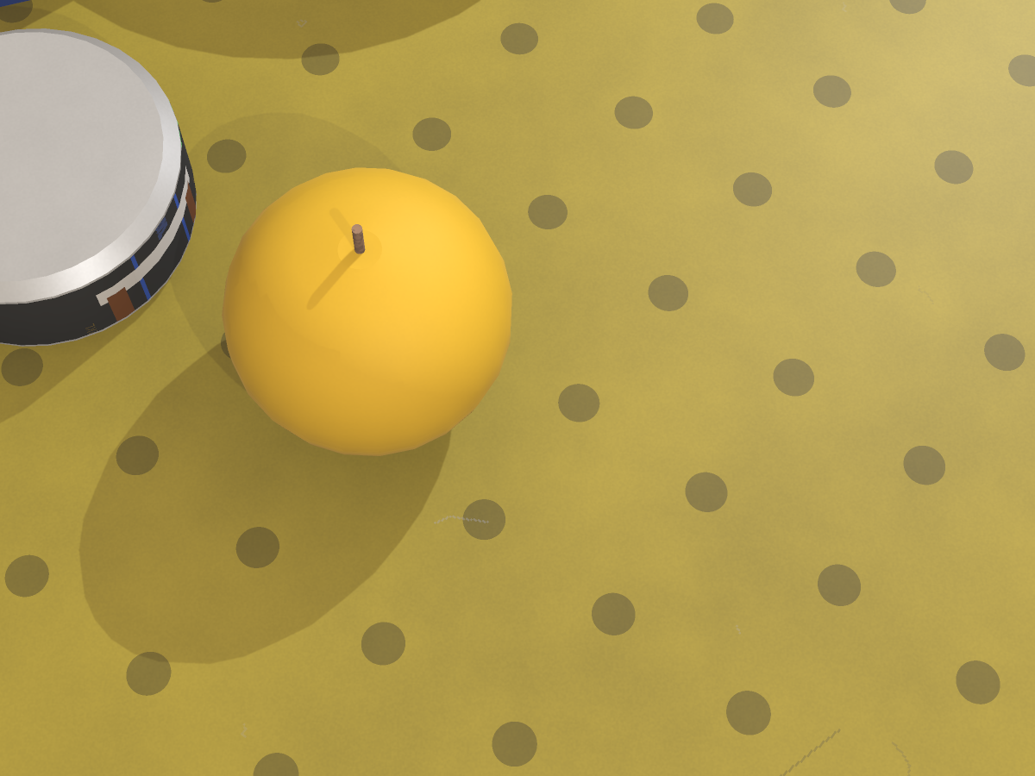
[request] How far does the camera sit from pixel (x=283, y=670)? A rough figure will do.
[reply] 43 centimetres.
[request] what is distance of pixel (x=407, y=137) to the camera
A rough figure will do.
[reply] 49 centimetres.
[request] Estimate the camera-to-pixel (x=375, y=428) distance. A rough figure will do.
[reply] 41 centimetres.
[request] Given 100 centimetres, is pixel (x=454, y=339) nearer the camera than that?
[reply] Yep.
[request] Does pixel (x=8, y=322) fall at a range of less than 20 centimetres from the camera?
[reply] Nope.
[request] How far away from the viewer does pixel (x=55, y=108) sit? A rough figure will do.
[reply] 46 centimetres.
